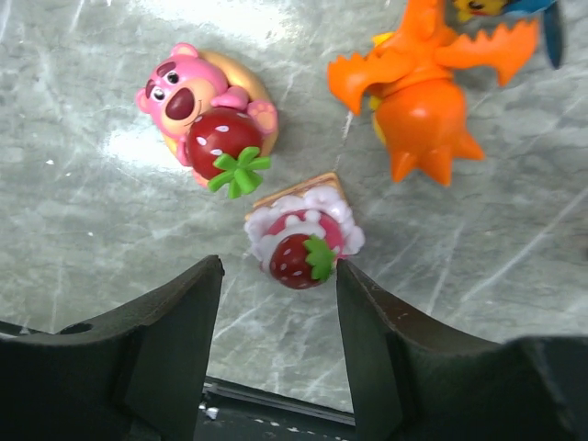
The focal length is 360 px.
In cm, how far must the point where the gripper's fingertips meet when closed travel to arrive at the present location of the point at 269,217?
2.5

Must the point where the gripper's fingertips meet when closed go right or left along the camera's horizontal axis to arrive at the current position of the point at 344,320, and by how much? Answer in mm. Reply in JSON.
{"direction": "right", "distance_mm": 24}

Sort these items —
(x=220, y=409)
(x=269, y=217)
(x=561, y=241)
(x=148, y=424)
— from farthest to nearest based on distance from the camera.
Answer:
(x=220, y=409)
(x=561, y=241)
(x=269, y=217)
(x=148, y=424)

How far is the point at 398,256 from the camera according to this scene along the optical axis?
0.204 metres

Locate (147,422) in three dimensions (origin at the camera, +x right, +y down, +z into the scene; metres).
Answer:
(-0.032, 0.043, 0.077)

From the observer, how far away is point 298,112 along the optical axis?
0.591 feet

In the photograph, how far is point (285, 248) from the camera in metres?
0.140

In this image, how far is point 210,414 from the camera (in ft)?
0.816

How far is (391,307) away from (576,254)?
0.170 meters

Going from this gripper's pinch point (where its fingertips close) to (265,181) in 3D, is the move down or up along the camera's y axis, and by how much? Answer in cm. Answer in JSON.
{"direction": "up", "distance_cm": 4.0}

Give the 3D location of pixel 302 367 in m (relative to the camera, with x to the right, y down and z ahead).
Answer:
(0.006, 0.094, 0.234)

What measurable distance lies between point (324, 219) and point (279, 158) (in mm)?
48

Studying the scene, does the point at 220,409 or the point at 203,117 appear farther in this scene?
the point at 220,409

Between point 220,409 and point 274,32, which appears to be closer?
point 274,32

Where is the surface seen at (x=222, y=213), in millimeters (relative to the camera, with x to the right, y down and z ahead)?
(-39, -5, 201)

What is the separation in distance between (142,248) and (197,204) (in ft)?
0.147

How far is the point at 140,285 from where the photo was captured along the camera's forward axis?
0.219 meters

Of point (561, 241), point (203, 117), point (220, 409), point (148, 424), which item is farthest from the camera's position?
point (220, 409)

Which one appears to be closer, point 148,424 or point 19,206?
point 148,424

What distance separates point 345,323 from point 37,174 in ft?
0.615

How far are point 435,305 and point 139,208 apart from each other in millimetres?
182

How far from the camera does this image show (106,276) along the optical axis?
0.218 m

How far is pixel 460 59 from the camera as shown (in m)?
0.137

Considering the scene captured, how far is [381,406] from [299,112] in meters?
0.142

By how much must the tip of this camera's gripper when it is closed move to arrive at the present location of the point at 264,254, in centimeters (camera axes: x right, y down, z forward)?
(-0.6, -0.4, 0.1)

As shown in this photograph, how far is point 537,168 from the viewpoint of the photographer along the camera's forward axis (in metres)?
0.183

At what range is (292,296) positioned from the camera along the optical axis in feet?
0.709
